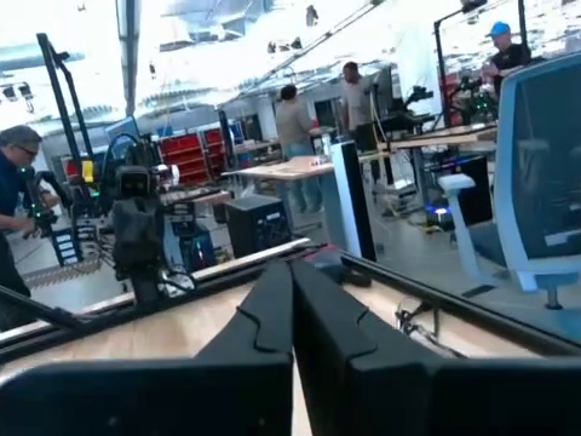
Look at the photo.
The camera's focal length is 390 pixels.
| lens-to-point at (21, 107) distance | 4.0 m |
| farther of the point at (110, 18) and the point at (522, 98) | The point at (110, 18) |
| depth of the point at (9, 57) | 3.7 m |
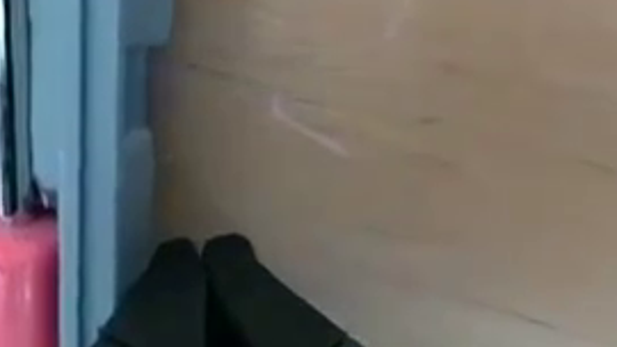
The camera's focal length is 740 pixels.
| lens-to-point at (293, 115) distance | 0.1 m |
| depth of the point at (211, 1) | 0.1 m |
